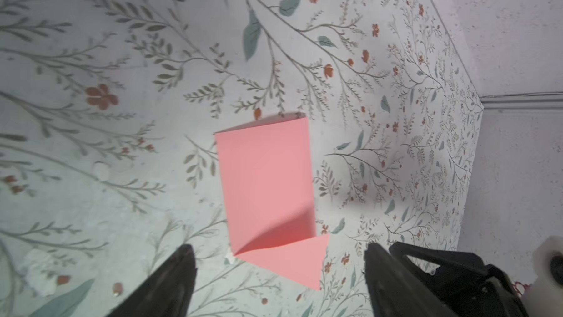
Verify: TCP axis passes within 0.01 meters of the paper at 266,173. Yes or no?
No

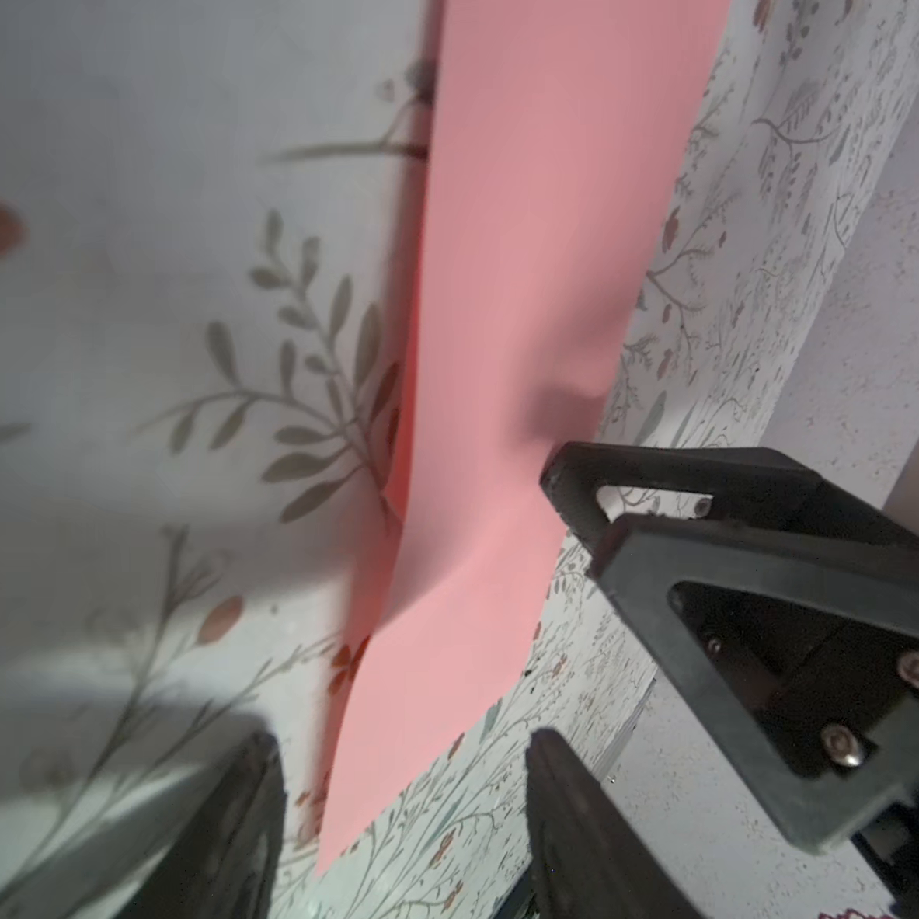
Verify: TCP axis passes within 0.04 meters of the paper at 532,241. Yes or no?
No

